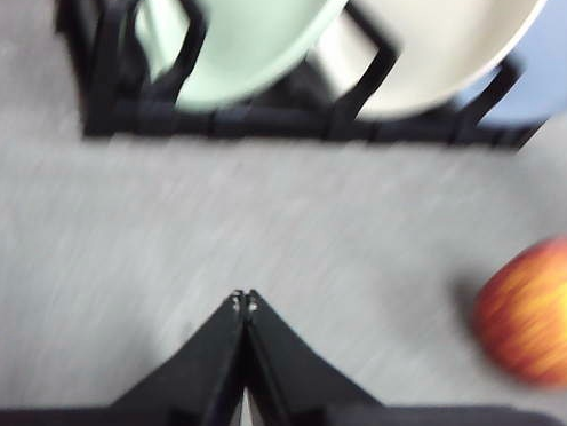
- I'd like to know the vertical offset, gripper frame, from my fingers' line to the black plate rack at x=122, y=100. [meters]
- up: 0.023 metres
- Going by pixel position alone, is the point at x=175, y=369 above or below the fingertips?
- below
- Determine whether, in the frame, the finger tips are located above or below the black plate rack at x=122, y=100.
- below
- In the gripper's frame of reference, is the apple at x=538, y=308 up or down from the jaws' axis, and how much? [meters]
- down: 0.073 metres
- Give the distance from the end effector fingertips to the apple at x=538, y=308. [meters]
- 0.205 metres
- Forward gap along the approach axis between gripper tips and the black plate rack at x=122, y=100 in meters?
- 0.182 metres
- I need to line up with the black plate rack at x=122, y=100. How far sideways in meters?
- left: 0.069 metres
